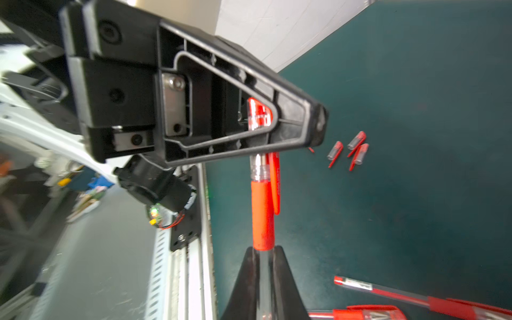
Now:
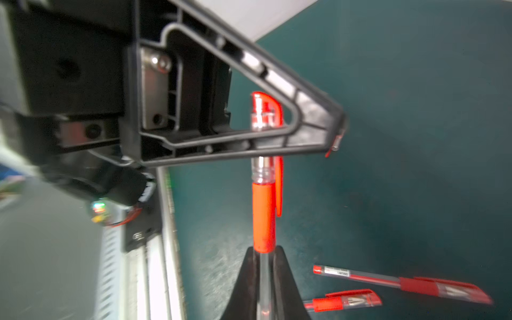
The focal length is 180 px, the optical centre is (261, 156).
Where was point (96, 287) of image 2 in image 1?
[149, 279]
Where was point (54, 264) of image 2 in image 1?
[121, 257]
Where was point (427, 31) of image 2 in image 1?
[463, 39]
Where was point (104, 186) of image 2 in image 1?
[159, 194]
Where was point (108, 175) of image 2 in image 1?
[162, 185]
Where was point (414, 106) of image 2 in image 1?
[447, 117]
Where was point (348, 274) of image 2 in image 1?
[370, 288]
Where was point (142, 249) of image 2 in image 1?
[184, 249]
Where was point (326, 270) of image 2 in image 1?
[347, 282]
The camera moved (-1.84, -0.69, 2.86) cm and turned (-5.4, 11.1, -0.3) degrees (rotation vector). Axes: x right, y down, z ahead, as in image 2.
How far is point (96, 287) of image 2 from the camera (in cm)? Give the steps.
Same point in image 1: (149, 279)
Lens distortion: small, but non-square pixels can throw off triangulation
Depth ~ 28.2 cm
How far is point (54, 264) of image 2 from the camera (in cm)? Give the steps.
Same point in image 1: (121, 257)
Lens distortion: small, but non-square pixels can throw off triangulation
Depth ~ 33.0 cm
